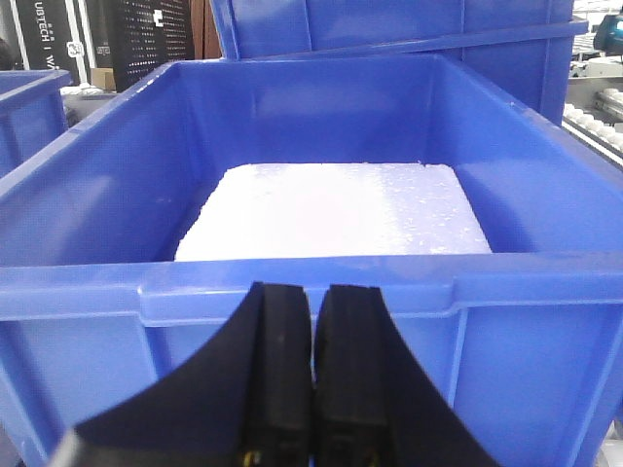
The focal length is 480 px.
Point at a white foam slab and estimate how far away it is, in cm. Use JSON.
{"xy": [331, 208], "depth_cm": 42.9}
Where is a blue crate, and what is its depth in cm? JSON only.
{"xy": [311, 117], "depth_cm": 62.0}
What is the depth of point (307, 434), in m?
0.076
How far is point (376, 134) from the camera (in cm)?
62.6
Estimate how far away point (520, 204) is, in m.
0.340
